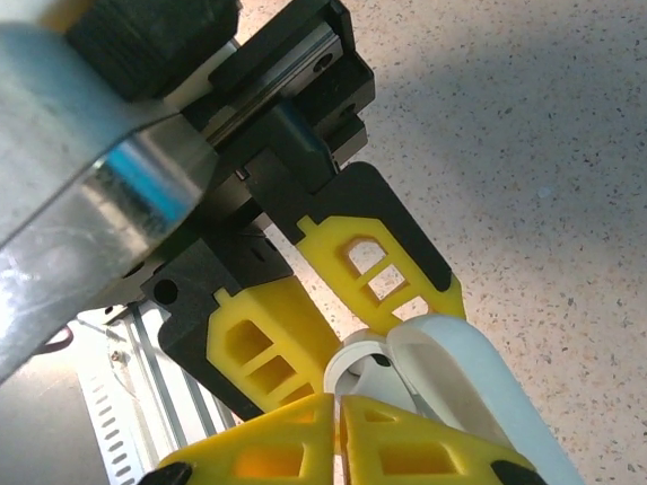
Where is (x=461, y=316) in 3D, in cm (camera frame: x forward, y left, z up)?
(10.9, -3.4, -1.8)

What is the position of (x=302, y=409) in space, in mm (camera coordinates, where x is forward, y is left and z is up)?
(81, 4, -31)

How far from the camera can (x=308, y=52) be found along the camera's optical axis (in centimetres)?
10.2

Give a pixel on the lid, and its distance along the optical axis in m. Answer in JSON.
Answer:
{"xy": [484, 388], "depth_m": 0.081}

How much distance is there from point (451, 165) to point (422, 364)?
0.251 meters

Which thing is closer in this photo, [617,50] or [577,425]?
[577,425]

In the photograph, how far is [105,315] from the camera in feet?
1.331

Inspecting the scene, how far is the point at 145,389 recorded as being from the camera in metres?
0.382

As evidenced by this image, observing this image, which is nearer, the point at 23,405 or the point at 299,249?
the point at 299,249

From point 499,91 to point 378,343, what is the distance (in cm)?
27.2

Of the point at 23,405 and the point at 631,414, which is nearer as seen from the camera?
the point at 631,414

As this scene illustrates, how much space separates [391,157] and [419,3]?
128mm

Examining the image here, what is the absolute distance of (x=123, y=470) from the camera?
0.377 metres

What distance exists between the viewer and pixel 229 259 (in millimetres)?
108

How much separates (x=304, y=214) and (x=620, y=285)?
24.7 cm

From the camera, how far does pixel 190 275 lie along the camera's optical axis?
10.5 cm

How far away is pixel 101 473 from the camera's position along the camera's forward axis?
0.389 m

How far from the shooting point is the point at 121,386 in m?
0.394
